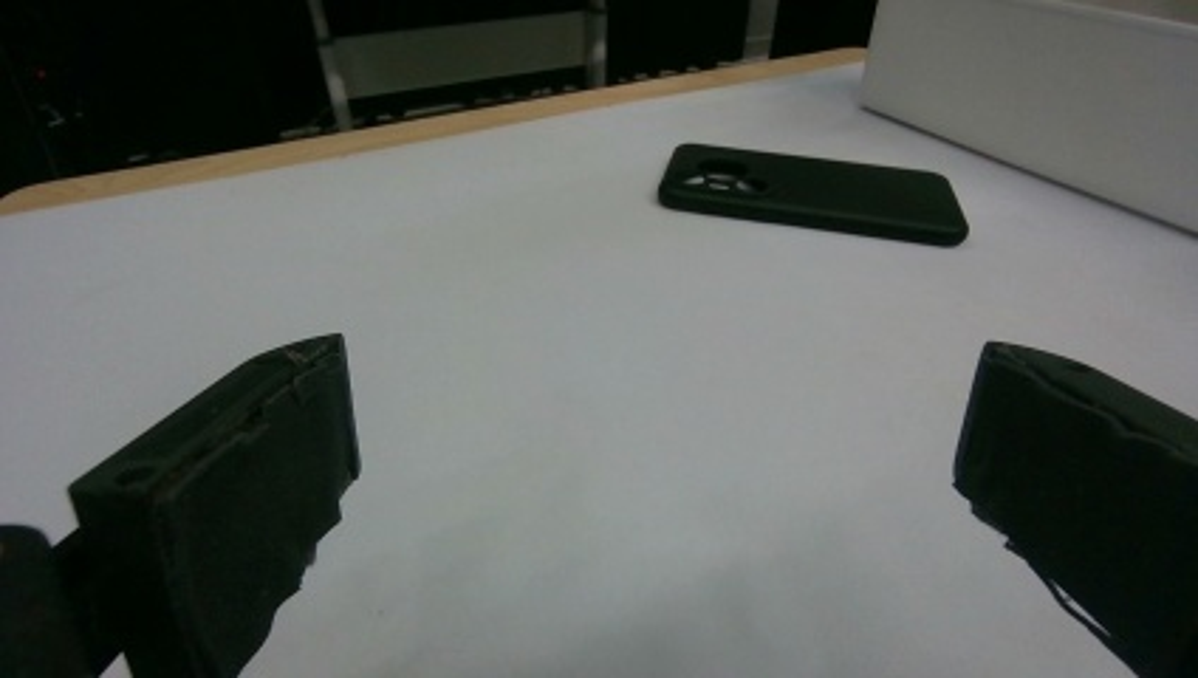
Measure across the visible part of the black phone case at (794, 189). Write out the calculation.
True size ≈ 16.1 cm
Opposite edges: (667, 172), (961, 212)
Size in the image = √((961 − 667)² + (212 − 172)²) = 297 px
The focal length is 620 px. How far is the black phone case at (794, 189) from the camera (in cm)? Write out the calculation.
Distance = focal length × true size ÷ size in the image = 620 × 16.1 ÷ 297 = 33.6 cm
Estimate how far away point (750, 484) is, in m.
0.20
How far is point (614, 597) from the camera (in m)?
0.17
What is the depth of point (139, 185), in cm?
39.6
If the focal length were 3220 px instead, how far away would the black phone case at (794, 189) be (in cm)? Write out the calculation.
Distance = focal length × true size ÷ size in the image = 3220 × 16.1 ÷ 297 = 174.6 cm
